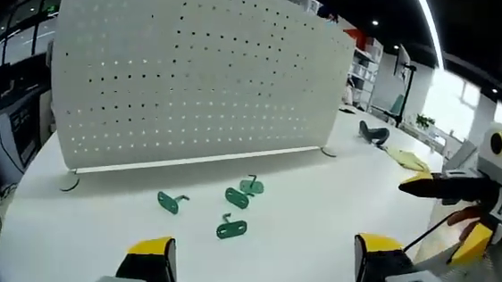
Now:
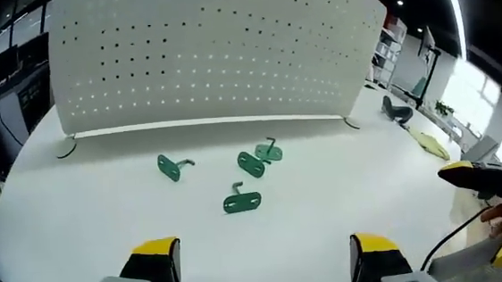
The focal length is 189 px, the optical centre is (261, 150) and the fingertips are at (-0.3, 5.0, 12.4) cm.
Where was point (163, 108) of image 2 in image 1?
[158, 149]
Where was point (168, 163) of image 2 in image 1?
[167, 199]
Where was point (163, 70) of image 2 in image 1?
[156, 116]
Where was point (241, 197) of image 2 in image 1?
[230, 225]
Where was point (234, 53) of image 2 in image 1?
[217, 100]
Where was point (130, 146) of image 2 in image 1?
[130, 183]
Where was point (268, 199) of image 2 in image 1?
[254, 227]
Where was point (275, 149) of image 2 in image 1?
[257, 183]
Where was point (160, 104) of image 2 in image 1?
[155, 146]
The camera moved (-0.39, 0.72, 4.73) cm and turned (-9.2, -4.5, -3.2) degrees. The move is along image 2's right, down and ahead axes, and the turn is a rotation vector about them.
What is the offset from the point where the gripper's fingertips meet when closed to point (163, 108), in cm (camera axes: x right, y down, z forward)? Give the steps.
In image 1: (158, 149)
Lens distortion: too large to triangulate
Depth by eye ≈ 28.7 cm
Right of the camera ≈ -16.7 cm
Down from the camera ≈ -7.2 cm
From the fingertips = (right, down, depth) - fingertips = (-16.7, -7.2, 28.7) - (-0.3, 5.0, 12.4) = (-16.4, -12.2, 16.3) cm
Would closing now pinch that exact spot? no
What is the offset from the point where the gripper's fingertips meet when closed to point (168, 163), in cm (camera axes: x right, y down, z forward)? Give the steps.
In image 1: (167, 199)
Lens distortion: too large to triangulate
Depth by eye ≈ 21.6 cm
Right of the camera ≈ -11.7 cm
Down from the camera ≈ 1.6 cm
From the fingertips = (right, down, depth) - fingertips = (-11.7, 1.6, 21.6) - (-0.3, 5.0, 12.4) = (-11.4, -3.4, 9.2) cm
Would closing now pinch that exact spot? no
